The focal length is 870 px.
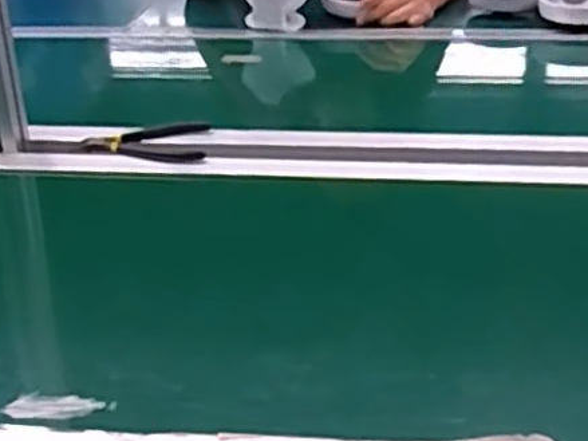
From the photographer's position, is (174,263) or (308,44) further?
(308,44)

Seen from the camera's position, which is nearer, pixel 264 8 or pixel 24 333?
pixel 24 333

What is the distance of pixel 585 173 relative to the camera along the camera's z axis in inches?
35.38

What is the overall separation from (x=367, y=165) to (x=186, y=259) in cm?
24.4

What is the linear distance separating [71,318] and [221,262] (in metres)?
0.189

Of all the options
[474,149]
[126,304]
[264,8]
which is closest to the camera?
[474,149]

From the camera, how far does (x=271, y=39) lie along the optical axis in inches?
54.69

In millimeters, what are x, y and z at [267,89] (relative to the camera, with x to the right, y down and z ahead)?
(-45, -218, 1451)

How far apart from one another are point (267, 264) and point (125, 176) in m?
0.221

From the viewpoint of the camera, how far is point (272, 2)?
4.389 ft

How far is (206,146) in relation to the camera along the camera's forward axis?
0.935 m

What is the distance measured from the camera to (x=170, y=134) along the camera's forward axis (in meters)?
0.941

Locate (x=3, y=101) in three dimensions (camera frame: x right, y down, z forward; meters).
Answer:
(-0.321, -0.132, 0.949)

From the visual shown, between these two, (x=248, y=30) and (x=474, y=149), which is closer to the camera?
(x=474, y=149)

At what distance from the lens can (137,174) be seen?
91.9 centimetres

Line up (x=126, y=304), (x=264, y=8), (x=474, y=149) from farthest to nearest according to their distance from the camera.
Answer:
1. (x=264, y=8)
2. (x=126, y=304)
3. (x=474, y=149)

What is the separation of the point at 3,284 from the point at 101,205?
5.99 inches

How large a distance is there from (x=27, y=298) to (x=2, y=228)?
0.090 metres

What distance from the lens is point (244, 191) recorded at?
98.1 cm

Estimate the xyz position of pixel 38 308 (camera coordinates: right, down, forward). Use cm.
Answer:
(-29.7, 10.3, 99.1)

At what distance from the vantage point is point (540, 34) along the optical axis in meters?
1.410

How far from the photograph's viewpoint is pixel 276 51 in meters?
1.406

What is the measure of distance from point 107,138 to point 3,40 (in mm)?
153
